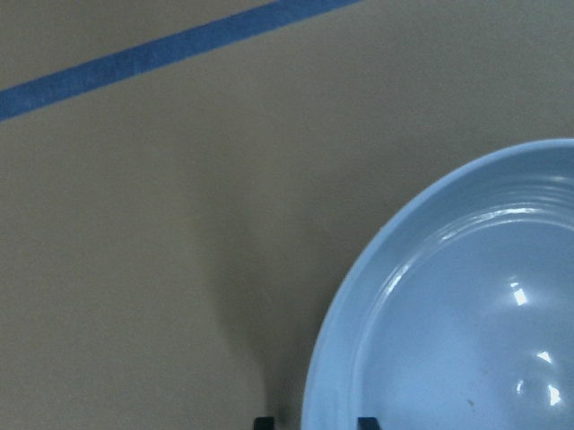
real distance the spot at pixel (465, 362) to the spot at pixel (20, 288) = 17.0 centimetres.
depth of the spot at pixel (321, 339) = 16.2 centimetres.
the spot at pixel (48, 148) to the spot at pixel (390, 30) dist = 13.6 centimetres.
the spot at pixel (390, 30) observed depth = 16.6 centimetres.
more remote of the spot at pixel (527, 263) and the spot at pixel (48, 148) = The spot at pixel (527, 263).
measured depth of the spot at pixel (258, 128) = 15.9 centimetres.
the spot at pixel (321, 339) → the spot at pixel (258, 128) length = 8.5 centimetres.
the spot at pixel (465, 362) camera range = 16.7 centimetres.
